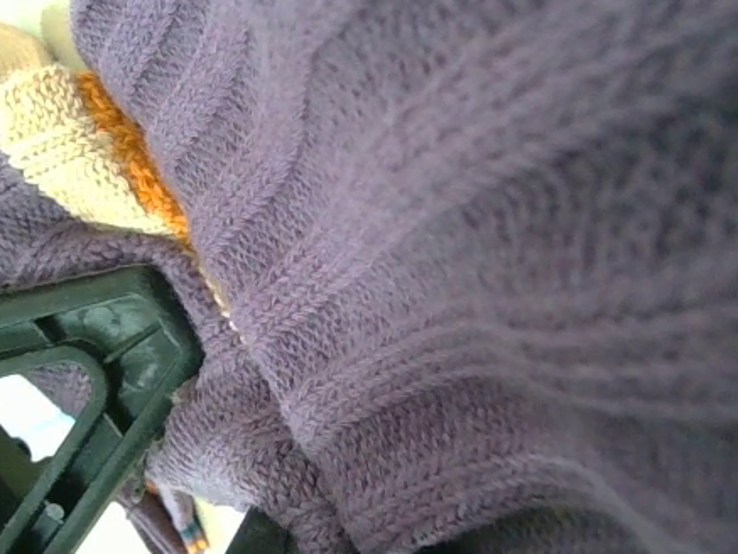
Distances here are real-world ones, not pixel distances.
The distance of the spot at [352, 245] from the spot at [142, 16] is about 0.041 m.
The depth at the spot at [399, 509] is 0.069 m.
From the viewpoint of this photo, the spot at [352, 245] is 0.066 m away.
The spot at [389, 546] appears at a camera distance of 0.070 m.
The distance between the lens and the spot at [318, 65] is 0.061 m.
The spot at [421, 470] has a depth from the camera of 0.069 m.
